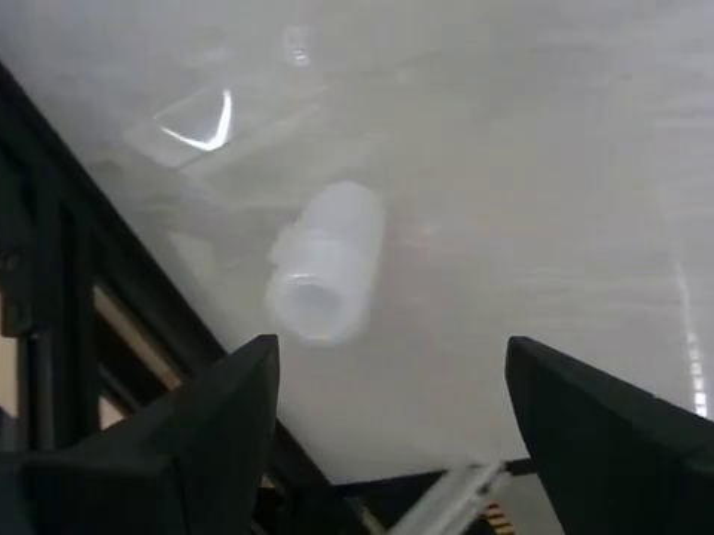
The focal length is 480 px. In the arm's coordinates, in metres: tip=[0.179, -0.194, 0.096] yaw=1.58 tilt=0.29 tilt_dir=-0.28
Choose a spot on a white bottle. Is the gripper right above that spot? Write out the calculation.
White bottle: pixel (325, 253)
Going straight down, the gripper lands at: (398, 162)
Offset right in the picture ~ -0.024 m
Offset up in the picture ~ -0.011 m
Picture right, in the arm's axes = (cos(yaw), sin(yaw)) = (cos(1.58), sin(1.58)) = (-0.009, 1.000)
Picture up, in the arm's axes = (-sin(yaw), cos(yaw)) = (-1.000, -0.009)
Move = offset right * picture right + offset up * picture up = -0.024 * (-0.009, 1.000) + (-0.011) * (-1.000, -0.009) = (0.011, -0.024) m
Target = tip + move = (0.179, -0.194) + (0.011, -0.024) = (0.190, -0.218) m
Distance to move = sqrt(0.011**2 + (-0.024)**2) = 0.026 m
Lined up (within 0.02 m)? 0.026 >= 0.02, so no
